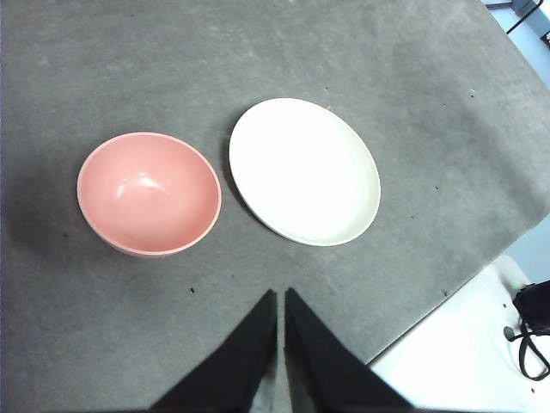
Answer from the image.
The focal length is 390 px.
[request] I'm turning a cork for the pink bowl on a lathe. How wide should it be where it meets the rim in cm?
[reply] 11.6 centimetres.
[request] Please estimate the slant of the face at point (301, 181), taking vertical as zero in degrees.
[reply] 89 deg.
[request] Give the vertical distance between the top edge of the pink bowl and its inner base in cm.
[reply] 4.4 centimetres.
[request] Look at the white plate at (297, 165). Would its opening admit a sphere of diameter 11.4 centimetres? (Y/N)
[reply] Y.
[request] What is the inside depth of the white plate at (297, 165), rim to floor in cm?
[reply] 1.5 centimetres.
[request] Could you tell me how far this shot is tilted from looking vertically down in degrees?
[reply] 34 deg.
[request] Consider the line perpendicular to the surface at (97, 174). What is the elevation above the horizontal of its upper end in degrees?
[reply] 32 deg.
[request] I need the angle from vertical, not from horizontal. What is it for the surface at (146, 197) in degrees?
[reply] 74 deg.
